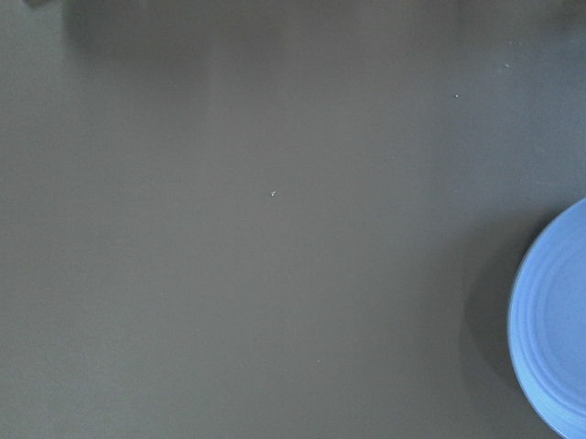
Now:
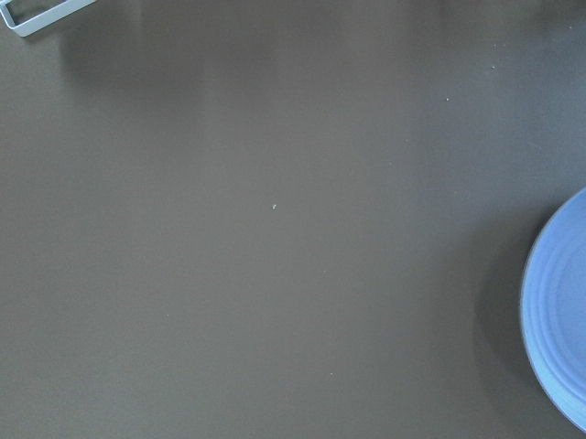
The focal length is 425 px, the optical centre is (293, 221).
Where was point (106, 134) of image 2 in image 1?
[107, 108]
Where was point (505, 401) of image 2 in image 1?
[485, 398]
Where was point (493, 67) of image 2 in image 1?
[507, 65]
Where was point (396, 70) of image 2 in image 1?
[406, 62]
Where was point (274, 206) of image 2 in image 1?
[273, 193]
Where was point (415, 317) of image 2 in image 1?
[404, 312]
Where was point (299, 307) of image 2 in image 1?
[291, 295]
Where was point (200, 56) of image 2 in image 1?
[207, 33]
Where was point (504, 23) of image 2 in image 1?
[522, 20]
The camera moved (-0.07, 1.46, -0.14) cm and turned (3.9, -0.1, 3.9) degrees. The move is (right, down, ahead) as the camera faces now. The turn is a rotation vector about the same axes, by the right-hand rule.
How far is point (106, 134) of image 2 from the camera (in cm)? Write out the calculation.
Same point in image 1: (107, 108)
Lens distortion: small
Corrected for the turn = (107, 108) rotated by (-3.9, 0.1, -3.9) degrees = (104, 151)
Disparity in y = 151 - 134 = 17 px
Pixels from centre = 151 - 221 = -70 px
Depth = (focal length × move down - pixels from centre × move ahead) / disparity = (425 × 1.46 - (-70) × (-0.14)) / 17 = (620.5 - 9.8) / 17 = 610.7 / 17 = 35.9 cm
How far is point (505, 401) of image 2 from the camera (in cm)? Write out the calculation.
Same point in image 1: (485, 398)
Lens distortion: small
Corrected for the turn = (485, 398) rotated by (-3.9, 0.1, -3.9) degrees = (505, 419)
Disparity in y = 419 - 401 = 18 px
Pixels from centre = 419 - 221 = 198 px
Depth = (focal length × move down - pixels from centre × move ahead) / disparity = (425 × 1.46 - 198 × (-0.14)) / 18 = (620.5 - (-27.72)) / 18 = 648.22 / 18 = 36.0 cm
